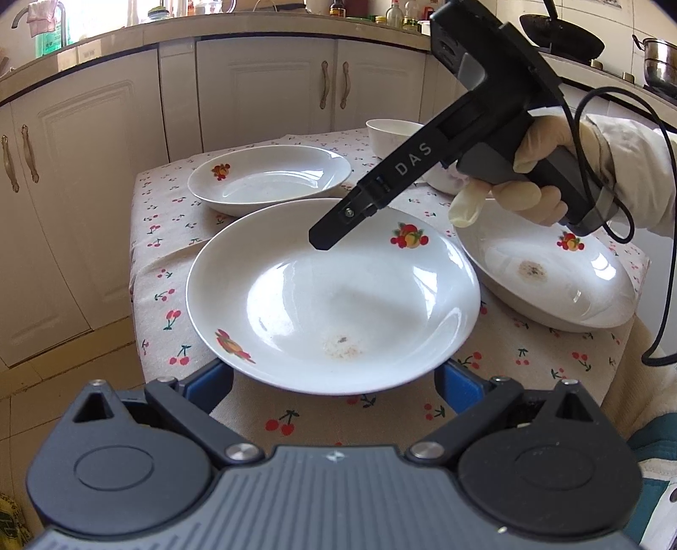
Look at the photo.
**Which would the camera see as farther away: point (109, 206) or the cherry-print tablecloth at (169, 237)?**
Point (109, 206)

**Which would the camera see as farther away: point (540, 103) or point (587, 339)?**
Point (587, 339)

**Which would the camera see as farther away: point (135, 185) or point (333, 372)?**
Point (135, 185)

**Which would the camera see as farther away: point (283, 260) or point (469, 197)?**
Point (283, 260)

**How long would a straight line from point (333, 372) to the cherry-print tablecloth at (169, 237) be?**
21.4 centimetres

**How much is the distance from point (283, 260) to point (587, 339)?**
23.8 centimetres

**Calculate the distance from point (135, 185) to point (109, 206).**
31.1 centimetres

